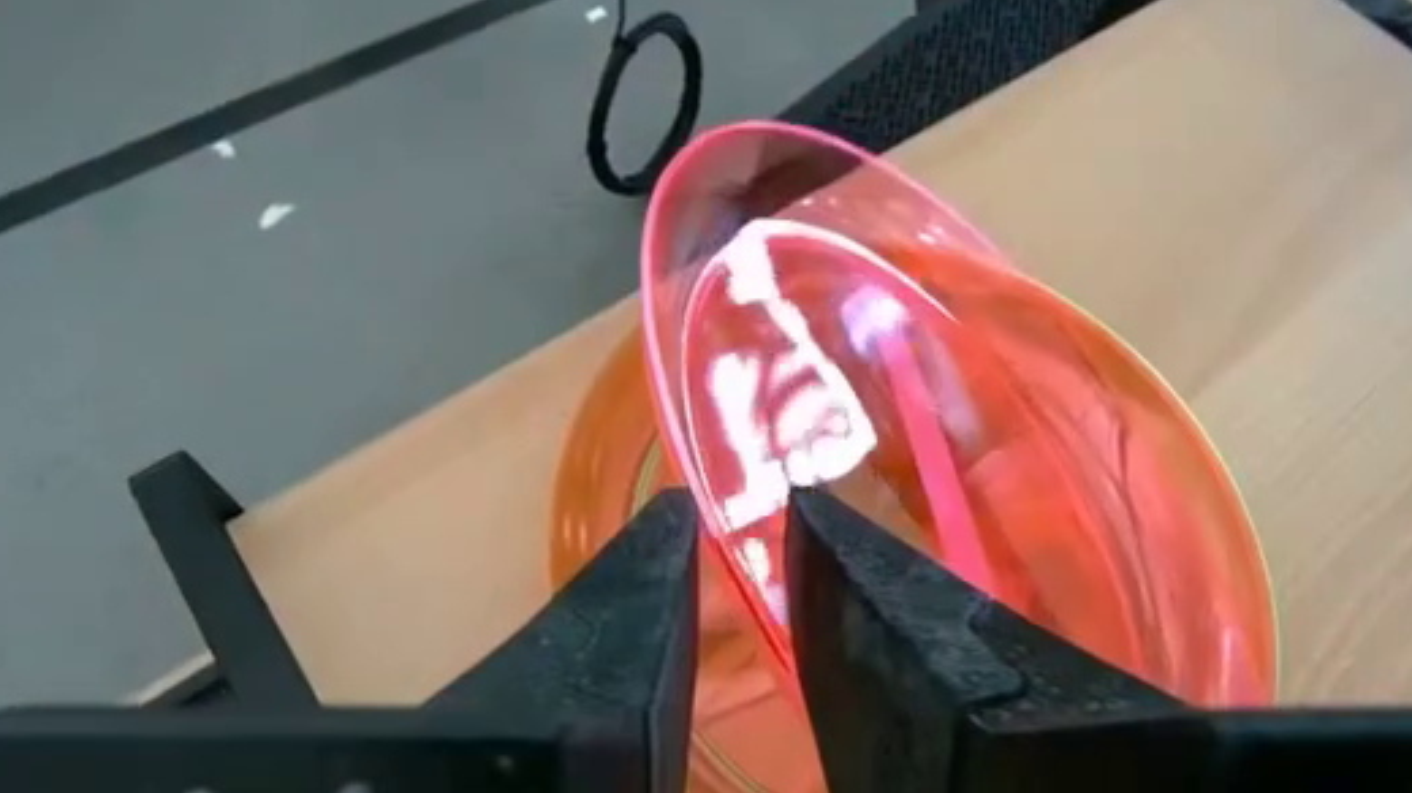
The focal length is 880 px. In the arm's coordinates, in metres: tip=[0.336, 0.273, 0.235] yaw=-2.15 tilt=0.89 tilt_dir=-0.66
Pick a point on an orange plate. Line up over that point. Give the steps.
Orange plate: at (604, 473)
Going straight down, the gripper lands at: (675, 682)
Error right in the image ≈ -0.017 m
Error up in the image ≈ 0.040 m
Image right, in the arm's axes = (cos(yaw), sin(yaw)) = (cos(-2.15), sin(-2.15)) = (-0.547, -0.837)
Image up, in the arm's axes = (-sin(yaw), cos(yaw)) = (0.837, -0.547)
Move = error right × image right + error up × image up = -0.017 × (-0.547, -0.837) + 0.040 × (0.837, -0.547) = (0.043, -0.008) m
New position = tip + move = (0.336, 0.273) + (0.043, -0.008) = (0.379, 0.265) m
Length of the move = √(0.043² + (-0.008)²) = 0.044 m
Lined up before the move (within 0.02 m)? 0.044 ≥ 0.02, so no
